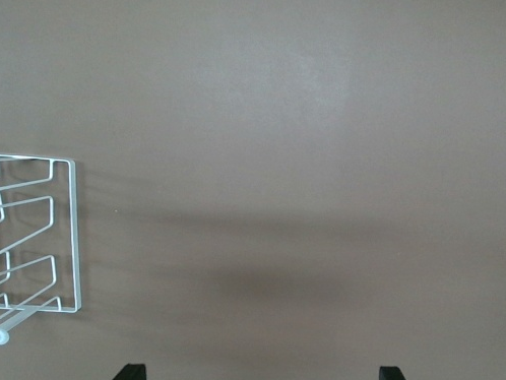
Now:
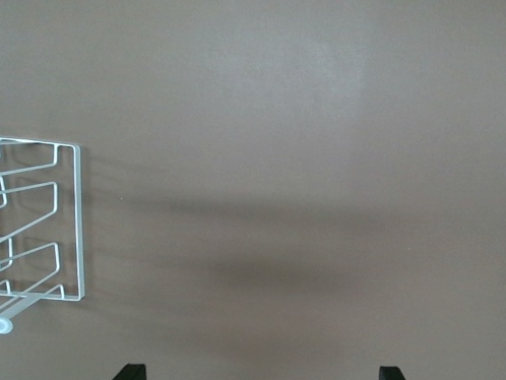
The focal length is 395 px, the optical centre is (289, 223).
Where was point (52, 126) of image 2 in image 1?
[47, 142]
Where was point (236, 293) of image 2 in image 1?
[230, 301]
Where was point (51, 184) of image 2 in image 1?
[47, 198]
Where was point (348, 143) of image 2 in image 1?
[335, 152]
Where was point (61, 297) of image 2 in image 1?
[58, 309]
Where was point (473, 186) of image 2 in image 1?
[459, 190]
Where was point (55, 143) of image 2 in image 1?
[50, 159]
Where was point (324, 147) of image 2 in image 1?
[312, 156]
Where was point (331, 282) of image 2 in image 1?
[323, 288]
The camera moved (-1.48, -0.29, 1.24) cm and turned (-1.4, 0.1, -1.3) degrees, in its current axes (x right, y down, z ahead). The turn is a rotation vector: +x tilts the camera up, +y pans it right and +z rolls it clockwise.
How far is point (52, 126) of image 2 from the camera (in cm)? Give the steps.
Match in image 1: (47, 142)
Lens distortion: small
With the camera's turn undone = (47, 142) rotated by (1.4, -0.1, 1.3) degrees = (47, 126)
Shift in x = 47 - 52 = -5 px, too small to triangulate
Depth: about 53.0 cm
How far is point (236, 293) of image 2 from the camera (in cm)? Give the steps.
Match in image 1: (230, 301)
Lens distortion: small
With the camera's turn undone = (230, 301) rotated by (1.4, -0.1, 1.3) degrees = (228, 290)
Shift in x = 228 - 236 = -8 px, too small to triangulate
Depth: about 58.7 cm
